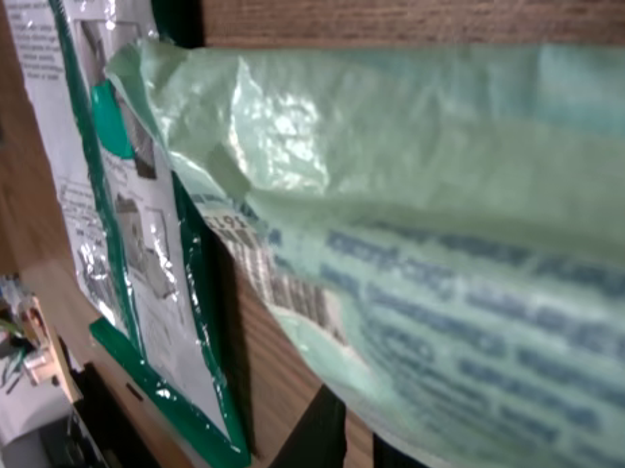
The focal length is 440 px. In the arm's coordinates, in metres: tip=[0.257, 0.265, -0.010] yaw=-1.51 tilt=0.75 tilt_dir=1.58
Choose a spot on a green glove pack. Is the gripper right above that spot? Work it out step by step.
Green glove pack: pixel (501, 213)
Spot straight below the gripper: (359, 402)
Gap right in the image ≈ 0.026 m
Gap up in the image ≈ 0.050 m
Image right, in the arm's axes = (cos(yaw), sin(yaw)) = (cos(-1.51), sin(-1.51)) = (0.061, -0.998)
Image up, in the arm's axes = (-sin(yaw), cos(yaw)) = (0.998, 0.061)
Move = gap right · image right + gap up · image up = 0.026 · (0.061, -0.998) + 0.050 · (0.998, 0.061) = (0.051, -0.023) m
Goal = tip + move = (0.257, 0.265) + (0.051, -0.023) = (0.308, 0.242) m
Distance to move = √(0.051² + (-0.023)²) = 0.056 m
Lined up (within 0.02 m)? 0.056 ≥ 0.02, so no
